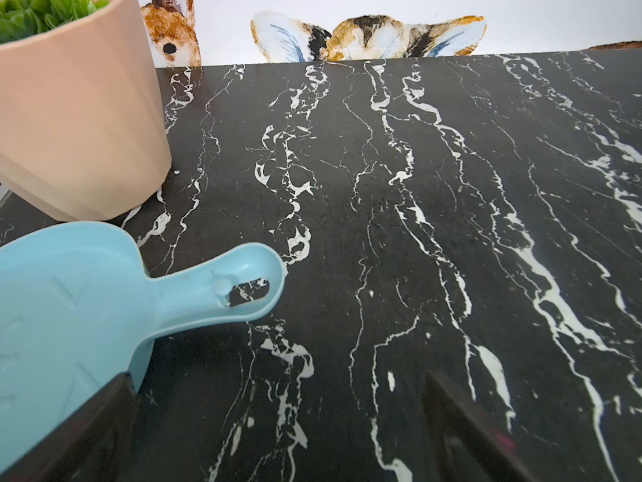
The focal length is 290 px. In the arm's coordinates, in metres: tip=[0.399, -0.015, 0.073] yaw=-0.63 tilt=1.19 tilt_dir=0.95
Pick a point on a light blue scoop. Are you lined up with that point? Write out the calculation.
Light blue scoop: at (52, 329)
Spot straight below the gripper: (286, 421)
Gap right in the picture ≈ -0.127 m
Gap up in the picture ≈ 0.041 m
Picture right, in the arm's axes = (cos(yaw), sin(yaw)) = (cos(-0.63), sin(-0.63)) = (0.808, -0.589)
Picture up, in the arm's axes = (-sin(yaw), cos(yaw)) = (0.589, 0.808)
Move = gap right * picture right + gap up * picture up = -0.127 * (0.808, -0.589) + 0.041 * (0.589, 0.808) = (-0.078, 0.108) m
Goal = tip + move = (0.399, -0.015) + (-0.078, 0.108) = (0.321, 0.093) m
Length of the move = sqrt((-0.078)^2 + 0.108^2) = 0.133 m
Lined up (within 0.02 m)? 0.133 >= 0.02, so no
